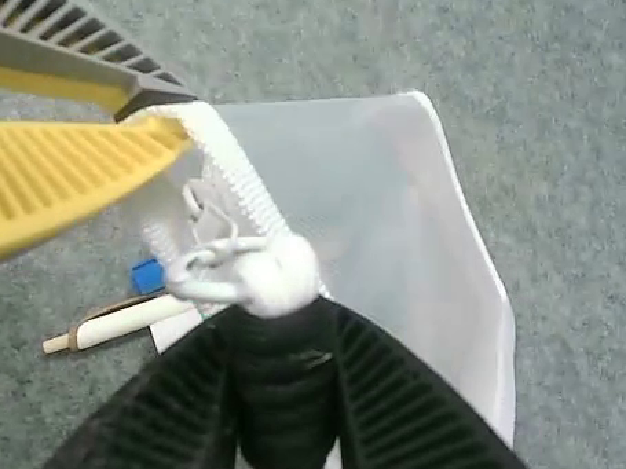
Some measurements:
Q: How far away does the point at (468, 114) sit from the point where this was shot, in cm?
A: 33.6 centimeters.
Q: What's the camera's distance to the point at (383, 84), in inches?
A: 12.9 inches.
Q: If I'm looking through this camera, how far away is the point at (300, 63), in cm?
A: 31.8 centimeters.
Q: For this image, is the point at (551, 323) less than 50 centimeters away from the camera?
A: Yes.
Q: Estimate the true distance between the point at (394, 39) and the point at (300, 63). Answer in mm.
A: 55 millimeters.
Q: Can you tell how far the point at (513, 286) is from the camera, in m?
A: 0.325 meters.
